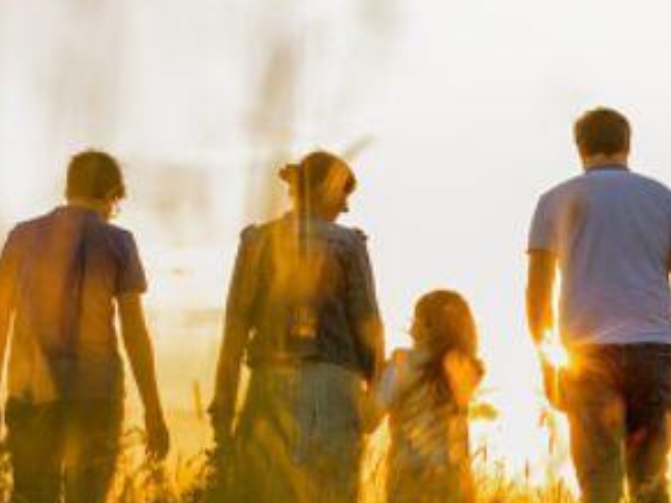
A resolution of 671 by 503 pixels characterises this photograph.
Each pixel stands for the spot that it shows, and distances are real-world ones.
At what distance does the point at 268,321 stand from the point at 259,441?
17 cm

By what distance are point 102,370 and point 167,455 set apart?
10.5ft

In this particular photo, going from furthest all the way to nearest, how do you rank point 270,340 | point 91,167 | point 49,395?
point 91,167
point 49,395
point 270,340

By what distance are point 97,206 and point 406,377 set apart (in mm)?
1604

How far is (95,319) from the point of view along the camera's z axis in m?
6.74

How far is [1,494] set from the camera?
379 cm

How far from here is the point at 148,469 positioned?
3431 millimetres

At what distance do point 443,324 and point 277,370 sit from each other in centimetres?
511

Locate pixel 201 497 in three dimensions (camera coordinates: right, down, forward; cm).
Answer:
(-19, 35, 286)

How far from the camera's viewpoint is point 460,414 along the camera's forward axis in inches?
200

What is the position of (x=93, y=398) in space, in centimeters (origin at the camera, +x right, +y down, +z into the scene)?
(-61, 37, 505)

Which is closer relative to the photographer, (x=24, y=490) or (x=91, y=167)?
(x=24, y=490)

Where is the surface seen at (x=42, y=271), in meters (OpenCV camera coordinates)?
(-1.00, 0.07, 6.89)

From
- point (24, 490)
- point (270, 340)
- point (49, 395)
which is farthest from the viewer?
point (49, 395)

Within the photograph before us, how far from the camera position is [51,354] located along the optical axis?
676 centimetres

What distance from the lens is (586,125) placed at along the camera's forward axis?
294 inches

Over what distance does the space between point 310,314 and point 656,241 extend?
176 inches

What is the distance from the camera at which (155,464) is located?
11.2 feet

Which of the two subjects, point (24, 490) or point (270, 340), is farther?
point (24, 490)

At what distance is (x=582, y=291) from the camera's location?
23.4 ft

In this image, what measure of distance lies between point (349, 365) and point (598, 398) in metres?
0.89

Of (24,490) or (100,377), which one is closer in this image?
(24,490)

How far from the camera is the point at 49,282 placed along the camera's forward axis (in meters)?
6.69
